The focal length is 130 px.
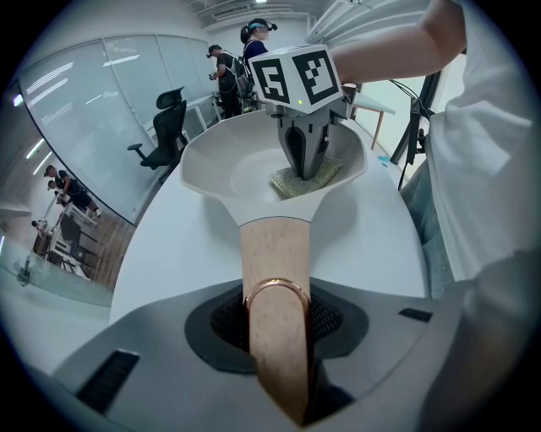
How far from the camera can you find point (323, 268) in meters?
0.162

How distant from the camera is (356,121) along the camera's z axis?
6.755ft

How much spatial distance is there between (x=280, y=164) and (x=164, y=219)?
28.8cm

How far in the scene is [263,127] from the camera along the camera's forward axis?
0.296 metres

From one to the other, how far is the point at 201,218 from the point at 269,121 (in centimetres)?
29.0

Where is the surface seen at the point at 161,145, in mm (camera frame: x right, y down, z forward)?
(-1167, -731, 990)

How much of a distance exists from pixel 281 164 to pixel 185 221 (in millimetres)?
240

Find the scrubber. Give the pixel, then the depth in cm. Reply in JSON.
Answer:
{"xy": [301, 182], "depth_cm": 22.8}

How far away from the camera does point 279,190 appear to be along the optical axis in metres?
0.240

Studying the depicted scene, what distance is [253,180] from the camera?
0.264 metres

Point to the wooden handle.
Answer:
(275,278)

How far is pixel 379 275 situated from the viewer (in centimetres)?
14.6

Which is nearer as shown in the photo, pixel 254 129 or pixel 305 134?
pixel 305 134

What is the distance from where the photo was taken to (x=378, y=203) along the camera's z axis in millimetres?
214

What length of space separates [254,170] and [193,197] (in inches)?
5.97

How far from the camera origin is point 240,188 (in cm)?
25.5

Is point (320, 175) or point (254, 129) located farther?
point (254, 129)

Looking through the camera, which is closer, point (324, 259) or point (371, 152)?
point (324, 259)

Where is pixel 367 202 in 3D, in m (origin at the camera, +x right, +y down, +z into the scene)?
(0.188, -0.025, 0.218)
